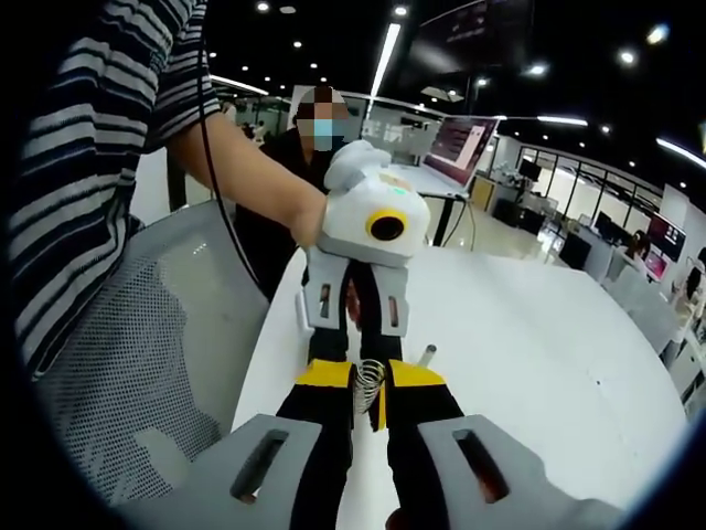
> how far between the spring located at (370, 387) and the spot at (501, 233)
approx. 4.285m
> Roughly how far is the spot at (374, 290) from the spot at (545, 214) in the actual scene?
approx. 5.499m
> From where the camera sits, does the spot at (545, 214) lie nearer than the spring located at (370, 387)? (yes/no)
no
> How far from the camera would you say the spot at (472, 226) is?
approx. 3.505m
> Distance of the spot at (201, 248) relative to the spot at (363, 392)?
approx. 0.233m
